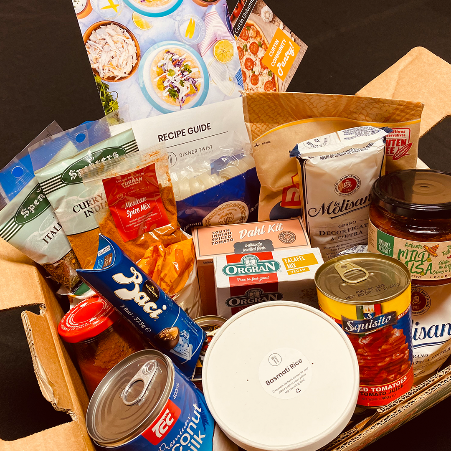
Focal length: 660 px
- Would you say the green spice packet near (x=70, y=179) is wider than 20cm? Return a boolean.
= False
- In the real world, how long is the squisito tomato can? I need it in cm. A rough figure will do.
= 12
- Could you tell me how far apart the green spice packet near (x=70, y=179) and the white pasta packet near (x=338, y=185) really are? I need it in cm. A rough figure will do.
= 24
